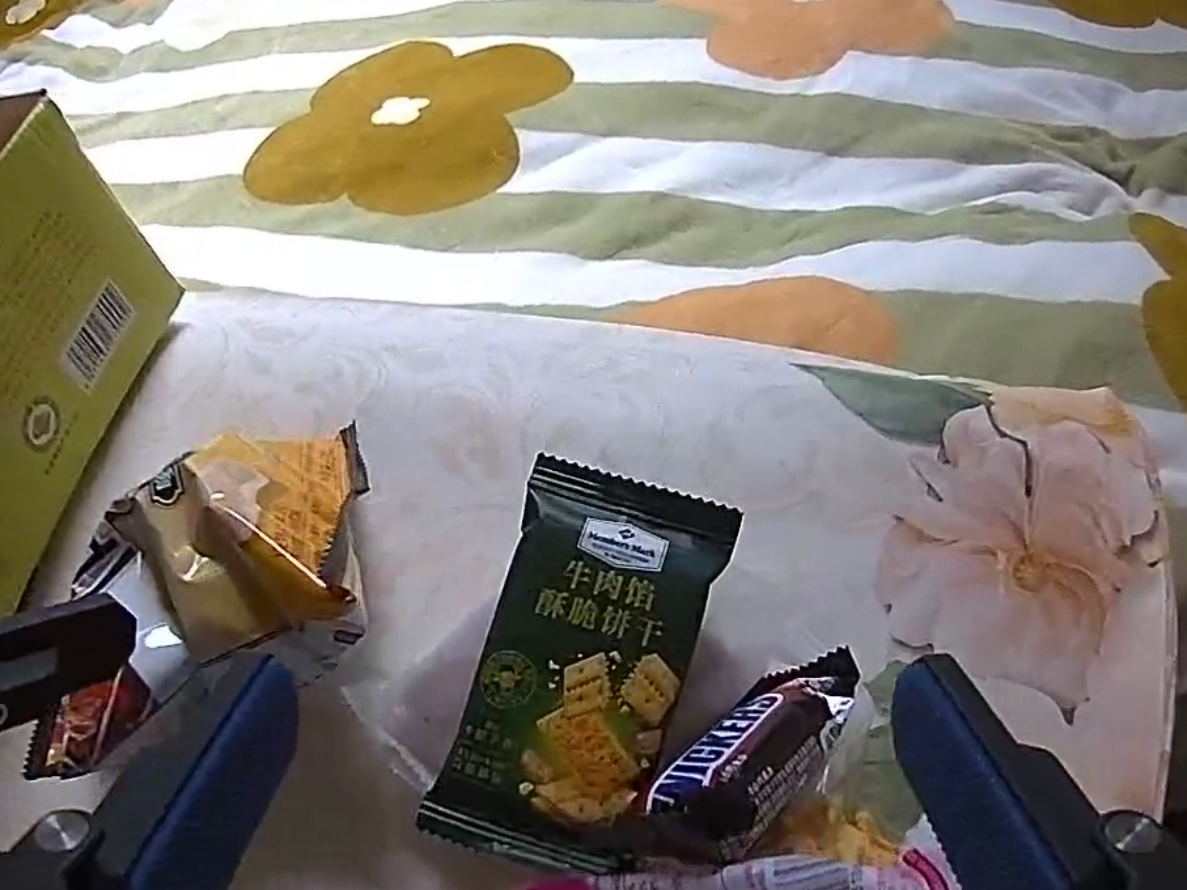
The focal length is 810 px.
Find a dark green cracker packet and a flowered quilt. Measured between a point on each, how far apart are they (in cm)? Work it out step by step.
Dark green cracker packet: pixel (592, 636), depth ≈ 18.3 cm
Flowered quilt: pixel (890, 117), depth ≈ 58.8 cm
Offset across the image ≈ 40.0 cm
Depth offset = 58.8 − 18.3 = 40.5 cm
Distance = √(offset across the image² + depth offset²) = √(40.0² + 40.5²) = 56.9 cm
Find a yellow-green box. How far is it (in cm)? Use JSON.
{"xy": [3, 329], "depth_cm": 23.0}
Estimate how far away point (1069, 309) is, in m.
0.41
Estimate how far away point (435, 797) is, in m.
0.18
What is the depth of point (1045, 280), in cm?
42.7
